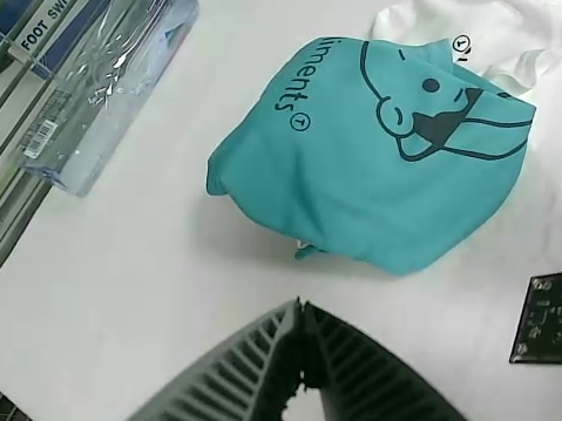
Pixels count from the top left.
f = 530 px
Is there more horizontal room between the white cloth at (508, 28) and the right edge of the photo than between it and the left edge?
No
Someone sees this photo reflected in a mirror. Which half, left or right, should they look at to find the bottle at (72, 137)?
Right
